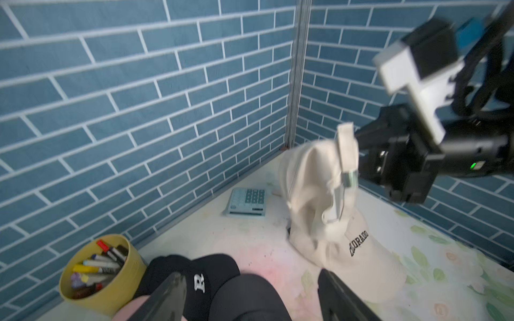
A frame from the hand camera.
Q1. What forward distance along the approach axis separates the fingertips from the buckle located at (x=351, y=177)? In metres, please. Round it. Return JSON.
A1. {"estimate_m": 0.12}

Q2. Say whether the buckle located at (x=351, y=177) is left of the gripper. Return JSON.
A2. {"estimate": false}

